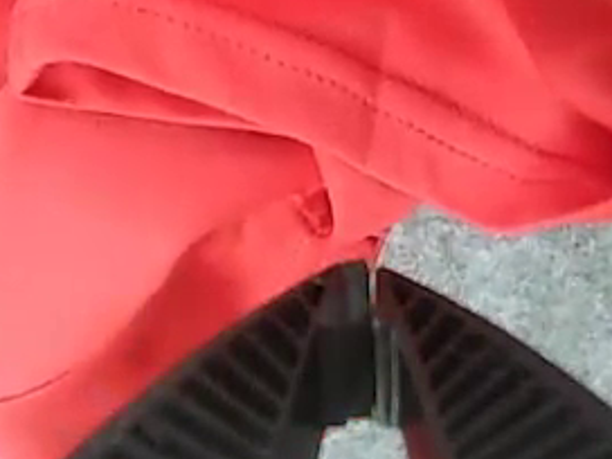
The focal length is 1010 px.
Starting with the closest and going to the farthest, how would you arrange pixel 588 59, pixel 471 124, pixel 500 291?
pixel 588 59 → pixel 471 124 → pixel 500 291

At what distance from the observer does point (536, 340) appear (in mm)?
232

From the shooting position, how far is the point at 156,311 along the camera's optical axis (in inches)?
7.41

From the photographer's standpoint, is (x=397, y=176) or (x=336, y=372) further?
(x=397, y=176)

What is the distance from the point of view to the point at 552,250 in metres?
0.222

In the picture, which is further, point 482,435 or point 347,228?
point 347,228

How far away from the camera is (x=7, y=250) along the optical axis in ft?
0.565

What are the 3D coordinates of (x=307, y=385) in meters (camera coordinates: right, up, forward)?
(0.000, -0.017, 0.114)

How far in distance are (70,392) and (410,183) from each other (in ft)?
0.234

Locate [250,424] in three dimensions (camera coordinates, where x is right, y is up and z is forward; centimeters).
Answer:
(-0.5, -1.9, 10.4)

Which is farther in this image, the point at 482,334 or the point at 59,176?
the point at 59,176

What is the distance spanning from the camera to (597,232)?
21.8 cm

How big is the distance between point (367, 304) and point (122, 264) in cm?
5.7

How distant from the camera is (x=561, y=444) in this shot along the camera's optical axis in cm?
9.7

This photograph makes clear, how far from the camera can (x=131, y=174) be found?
0.168 metres

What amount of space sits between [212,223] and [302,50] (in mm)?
31

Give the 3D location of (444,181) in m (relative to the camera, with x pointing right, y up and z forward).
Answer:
(0.024, 0.008, 0.175)

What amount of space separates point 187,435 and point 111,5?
0.256 ft

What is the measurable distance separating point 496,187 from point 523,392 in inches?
2.93

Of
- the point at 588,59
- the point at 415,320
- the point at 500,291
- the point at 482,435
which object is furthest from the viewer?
the point at 500,291

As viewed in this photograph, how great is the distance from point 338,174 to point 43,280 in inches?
2.00

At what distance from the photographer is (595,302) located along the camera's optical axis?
22.5cm

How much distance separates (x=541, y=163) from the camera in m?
0.173
